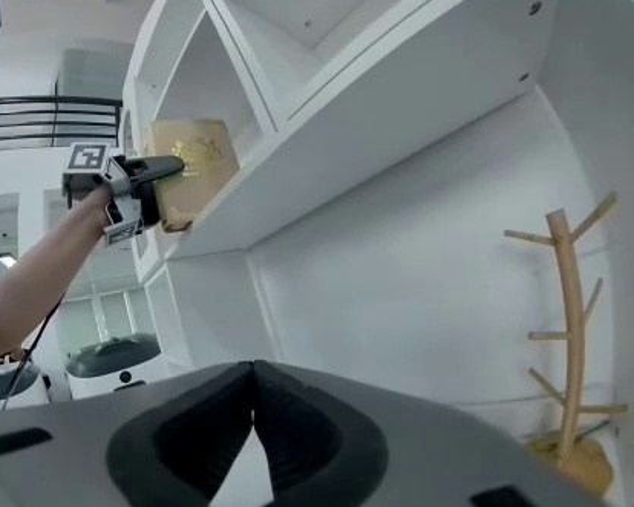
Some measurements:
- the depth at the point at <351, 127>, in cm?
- 22.0 cm
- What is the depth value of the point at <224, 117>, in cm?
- 50.1 cm
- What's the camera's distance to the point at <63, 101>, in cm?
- 126.2 cm
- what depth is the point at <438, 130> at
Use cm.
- 29.8 cm
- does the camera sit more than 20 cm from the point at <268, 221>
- Yes
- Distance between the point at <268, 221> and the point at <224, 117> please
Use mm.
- 320 mm
